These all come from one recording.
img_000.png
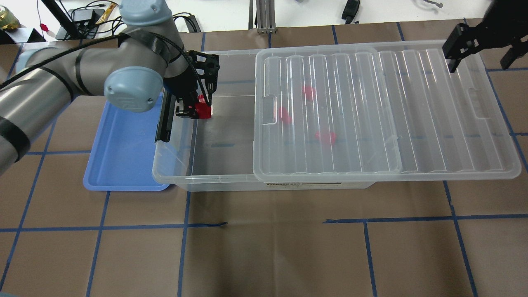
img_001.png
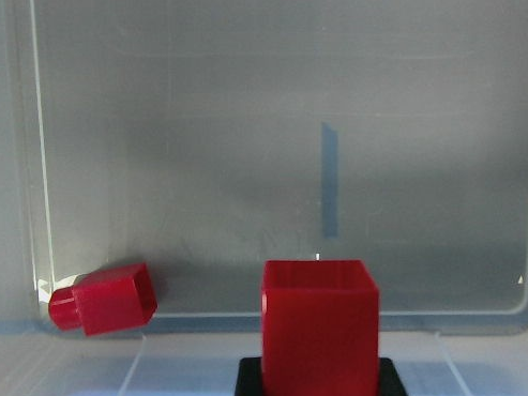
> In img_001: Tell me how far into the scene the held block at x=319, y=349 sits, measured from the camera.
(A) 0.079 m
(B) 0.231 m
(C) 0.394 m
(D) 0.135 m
D
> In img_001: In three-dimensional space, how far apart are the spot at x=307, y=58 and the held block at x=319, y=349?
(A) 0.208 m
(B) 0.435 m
A
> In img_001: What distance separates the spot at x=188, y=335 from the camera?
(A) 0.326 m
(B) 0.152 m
A
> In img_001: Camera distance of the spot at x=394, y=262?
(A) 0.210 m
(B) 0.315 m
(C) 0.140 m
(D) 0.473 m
B
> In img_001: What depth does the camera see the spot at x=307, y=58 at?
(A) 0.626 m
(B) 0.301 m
B
